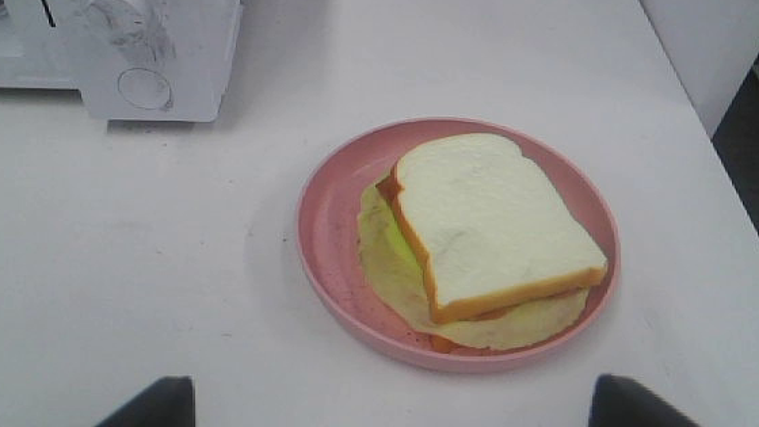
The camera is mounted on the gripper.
Operator: how far the plate @ column 332, row 241 from the sandwich @ column 488, row 227
Round it.
Robot: Approx. 11 cm
Operator: how wide the plate @ column 332, row 241 is? Round it.
Robot: Approx. 20 cm
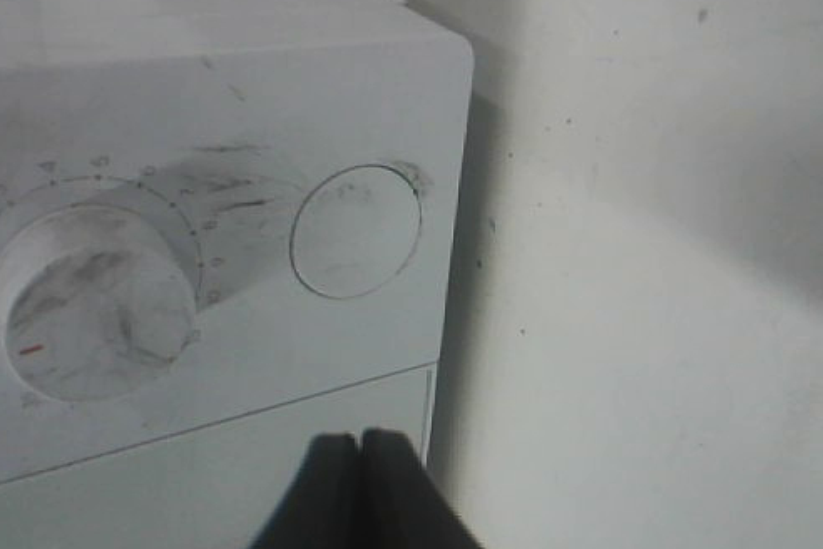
Operator: how wide the round button @ column 355, row 231 is? Round it.
Robot: Approx. 3 cm
